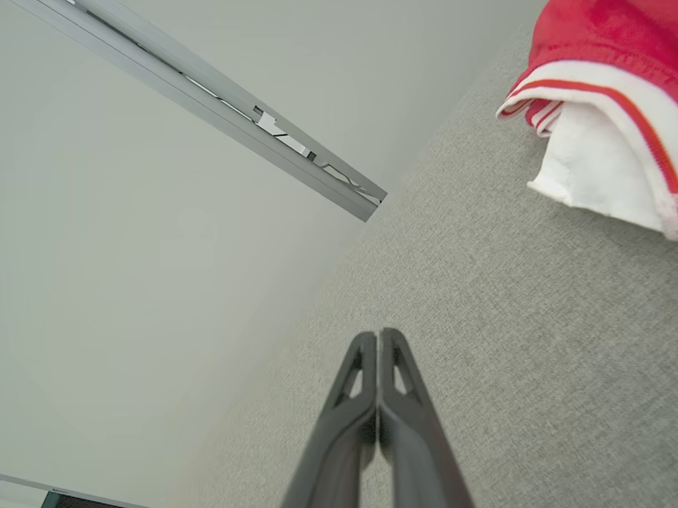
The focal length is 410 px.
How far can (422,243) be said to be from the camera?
30.0cm

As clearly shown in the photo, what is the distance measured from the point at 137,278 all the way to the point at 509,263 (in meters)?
0.70

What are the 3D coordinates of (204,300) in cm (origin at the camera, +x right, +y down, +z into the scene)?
(-24.6, 8.6, 78.0)

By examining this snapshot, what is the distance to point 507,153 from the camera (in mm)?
265

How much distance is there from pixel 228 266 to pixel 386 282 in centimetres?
49.8

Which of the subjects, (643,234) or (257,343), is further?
(257,343)

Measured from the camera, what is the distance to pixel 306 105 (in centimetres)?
66.6

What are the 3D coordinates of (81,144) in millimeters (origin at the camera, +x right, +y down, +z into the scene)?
(-370, -156, 648)

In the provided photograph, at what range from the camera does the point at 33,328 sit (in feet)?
2.51

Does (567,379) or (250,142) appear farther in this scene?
(250,142)

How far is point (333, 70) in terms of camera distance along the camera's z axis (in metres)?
0.65

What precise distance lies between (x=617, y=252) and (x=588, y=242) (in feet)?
0.05

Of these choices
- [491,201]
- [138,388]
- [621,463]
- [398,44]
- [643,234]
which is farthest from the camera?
[138,388]

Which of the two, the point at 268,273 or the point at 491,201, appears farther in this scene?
the point at 268,273

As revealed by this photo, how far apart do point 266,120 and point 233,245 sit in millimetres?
216

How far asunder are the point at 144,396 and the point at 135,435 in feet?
0.38

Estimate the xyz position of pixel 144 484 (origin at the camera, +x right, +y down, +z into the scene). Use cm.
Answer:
(-45.7, 54.1, 94.6)

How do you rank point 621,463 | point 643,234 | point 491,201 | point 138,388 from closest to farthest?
point 621,463, point 643,234, point 491,201, point 138,388

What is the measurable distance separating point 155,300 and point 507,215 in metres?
0.70

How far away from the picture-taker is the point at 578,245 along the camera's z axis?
176mm

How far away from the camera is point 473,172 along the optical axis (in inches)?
11.42

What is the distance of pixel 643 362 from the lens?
0.420ft

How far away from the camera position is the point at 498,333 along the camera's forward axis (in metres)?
0.19
